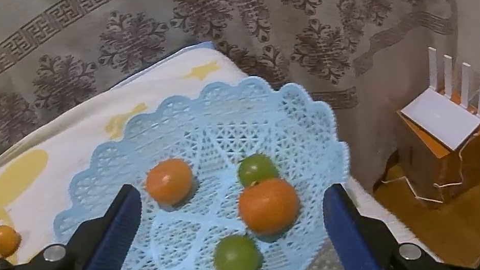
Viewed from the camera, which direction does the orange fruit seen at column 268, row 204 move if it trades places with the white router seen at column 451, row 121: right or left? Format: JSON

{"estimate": "right"}

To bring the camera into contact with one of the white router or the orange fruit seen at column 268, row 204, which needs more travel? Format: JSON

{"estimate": "the white router"}

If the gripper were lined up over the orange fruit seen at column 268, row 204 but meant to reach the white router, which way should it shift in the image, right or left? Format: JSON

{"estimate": "right"}

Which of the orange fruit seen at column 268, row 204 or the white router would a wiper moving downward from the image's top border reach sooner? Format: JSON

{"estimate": "the white router"}

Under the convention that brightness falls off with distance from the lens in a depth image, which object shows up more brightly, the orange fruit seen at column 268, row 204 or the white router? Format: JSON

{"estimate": "the orange fruit"}

